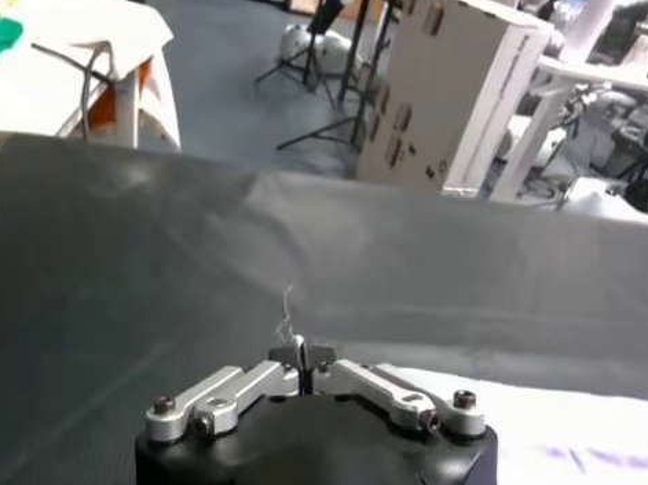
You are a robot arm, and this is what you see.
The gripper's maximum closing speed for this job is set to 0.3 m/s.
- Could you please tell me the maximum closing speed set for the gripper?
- 0.3 m/s
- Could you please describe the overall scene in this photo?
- A black and silver robotic gripper reaches over a dark, slightly shiny surface, with a white sheet bearing purple marks at the lower right. Beyond the surface there is a grey floor with dark stand legs, a tall pale box and a cluttered area on the right. A table draped in white stands at the upper left.
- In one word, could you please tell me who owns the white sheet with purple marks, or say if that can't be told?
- Unknown
- In terms of distance from the camera, does the point at (x=451, y=287) exceed the point at (x=449, y=352)? Reply YES or NO.
- YES
- please estimate depth for the point at (x=468, y=140)
[centimetres]
- Roughly 125.8cm
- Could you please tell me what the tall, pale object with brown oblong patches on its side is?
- A large box
- Range to the point at (x=612, y=440), in centimetres?
- Roughly 28.0cm
- How far are the point at (x=612, y=440) and the point at (x=468, y=140) from each other, in centimetres?
- Roughly 107.4cm
